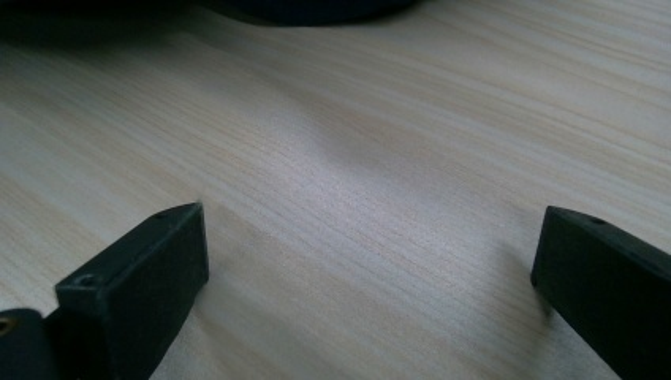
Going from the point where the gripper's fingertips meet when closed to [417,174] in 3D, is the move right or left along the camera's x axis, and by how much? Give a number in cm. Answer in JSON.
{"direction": "right", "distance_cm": 1.9}

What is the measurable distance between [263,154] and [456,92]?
76 mm

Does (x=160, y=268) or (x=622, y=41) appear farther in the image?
(x=622, y=41)

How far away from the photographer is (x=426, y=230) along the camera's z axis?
108 millimetres

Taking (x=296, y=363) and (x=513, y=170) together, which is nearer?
(x=296, y=363)

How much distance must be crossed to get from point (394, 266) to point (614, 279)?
52 millimetres

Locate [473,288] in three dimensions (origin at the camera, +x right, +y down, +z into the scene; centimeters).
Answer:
(4.0, 2.9, 10.0)

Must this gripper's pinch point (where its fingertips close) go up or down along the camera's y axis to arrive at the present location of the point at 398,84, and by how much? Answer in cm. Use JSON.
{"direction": "up", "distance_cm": 4.7}

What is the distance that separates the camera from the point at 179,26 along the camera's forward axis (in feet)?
0.492

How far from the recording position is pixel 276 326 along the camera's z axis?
0.314ft

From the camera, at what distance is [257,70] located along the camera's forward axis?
0.138 m

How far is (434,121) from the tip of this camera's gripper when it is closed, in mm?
44

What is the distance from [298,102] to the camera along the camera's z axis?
0.130 m

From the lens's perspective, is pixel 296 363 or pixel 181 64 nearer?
pixel 296 363

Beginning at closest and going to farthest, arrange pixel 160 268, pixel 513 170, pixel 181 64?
pixel 160 268 → pixel 513 170 → pixel 181 64

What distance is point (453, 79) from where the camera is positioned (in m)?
0.134

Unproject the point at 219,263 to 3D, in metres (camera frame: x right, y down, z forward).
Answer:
(-0.035, 0.022, 0.104)

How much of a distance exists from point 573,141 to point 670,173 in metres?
0.031

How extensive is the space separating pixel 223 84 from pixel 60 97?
63 mm

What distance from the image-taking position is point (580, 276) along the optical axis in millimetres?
71

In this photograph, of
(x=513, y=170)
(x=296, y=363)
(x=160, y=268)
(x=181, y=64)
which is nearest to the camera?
(x=160, y=268)

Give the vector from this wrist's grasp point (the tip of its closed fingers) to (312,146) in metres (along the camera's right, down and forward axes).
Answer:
(-0.017, -0.022, 0.009)

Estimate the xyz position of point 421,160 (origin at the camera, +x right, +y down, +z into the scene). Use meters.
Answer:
(0.030, -0.010, 0.118)

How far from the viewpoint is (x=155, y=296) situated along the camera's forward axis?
6.2 cm

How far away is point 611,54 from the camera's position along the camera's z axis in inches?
5.47

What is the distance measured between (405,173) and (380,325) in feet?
0.162

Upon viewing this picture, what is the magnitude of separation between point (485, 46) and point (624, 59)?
0.055 meters
